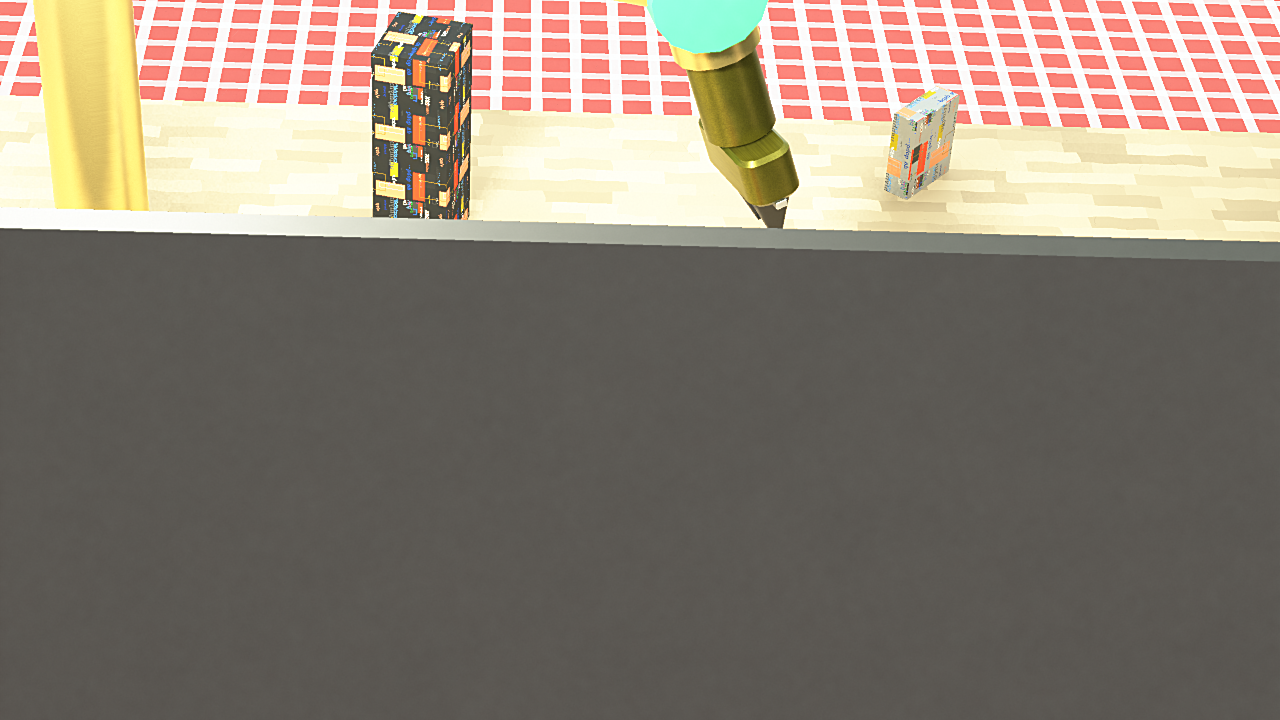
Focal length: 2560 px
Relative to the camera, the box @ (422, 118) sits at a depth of two hundred twenty-one centimetres.
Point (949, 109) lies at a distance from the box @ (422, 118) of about fifty-two centimetres.
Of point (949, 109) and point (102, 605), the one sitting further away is point (949, 109).
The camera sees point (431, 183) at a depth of two hundred twenty-five centimetres.
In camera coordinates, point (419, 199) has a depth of two hundred twenty-six centimetres.
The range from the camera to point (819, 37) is three hundred ninety centimetres.
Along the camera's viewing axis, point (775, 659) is one hundred sixty centimetres out.
